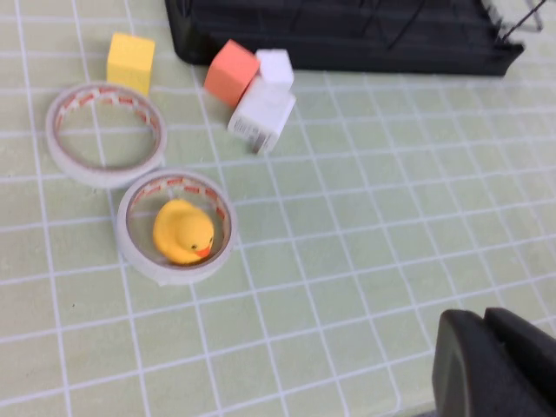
(1) Which side of the small white block at (259, 117), right or left, should a spoon go if it must sit between the small white block at (259, 117) and the tape roll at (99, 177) in the picture?
Solution: left
(2) If you need the longer item, which of the tape roll or the yellow cube at (132, 52) should you not choose?
Solution: the yellow cube
(3) Someone mistakenly called the bigger of these two the smaller one. Which did they call smaller, the tape roll or the yellow cube at (132, 52)?
Solution: the tape roll
(4) To approach the orange cube at (234, 67) from the side facing the tape roll, do I come in from the right or left, in the camera view?
Solution: left
(5) Counting objects from the left edge of the photo, would the yellow cube at (132, 52) be counted before the orange cube at (234, 67)?
Solution: yes
(6) From the camera's spot, on which side of the yellow cube at (132, 52) should I tell someone to look for the small white block at (259, 117), right or left?
Solution: right
